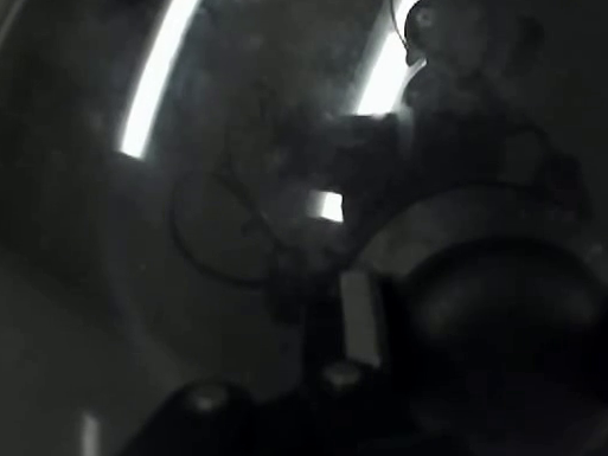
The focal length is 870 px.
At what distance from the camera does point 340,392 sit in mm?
122

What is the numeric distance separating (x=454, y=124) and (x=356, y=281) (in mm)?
66

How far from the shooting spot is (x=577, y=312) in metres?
0.152

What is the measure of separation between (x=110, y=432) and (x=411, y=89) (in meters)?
0.111

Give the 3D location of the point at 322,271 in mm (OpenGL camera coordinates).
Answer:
(5, -11, -209)

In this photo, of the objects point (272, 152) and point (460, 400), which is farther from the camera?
point (272, 152)

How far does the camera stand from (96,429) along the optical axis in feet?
0.716

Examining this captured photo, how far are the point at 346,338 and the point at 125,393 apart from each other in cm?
9.4

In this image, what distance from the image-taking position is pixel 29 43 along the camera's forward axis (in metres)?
0.201

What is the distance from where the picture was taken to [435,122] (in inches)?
8.17

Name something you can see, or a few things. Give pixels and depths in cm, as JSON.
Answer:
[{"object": "black knob", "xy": [507, 295], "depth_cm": 15.2}]

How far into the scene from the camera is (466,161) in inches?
8.17

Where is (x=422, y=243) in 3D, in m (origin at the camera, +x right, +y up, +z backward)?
(0.022, -0.003, -0.163)

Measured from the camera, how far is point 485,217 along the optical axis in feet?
0.536

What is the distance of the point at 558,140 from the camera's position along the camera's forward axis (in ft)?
0.689

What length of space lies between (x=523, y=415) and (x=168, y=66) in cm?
11.4

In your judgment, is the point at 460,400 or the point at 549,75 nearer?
the point at 460,400
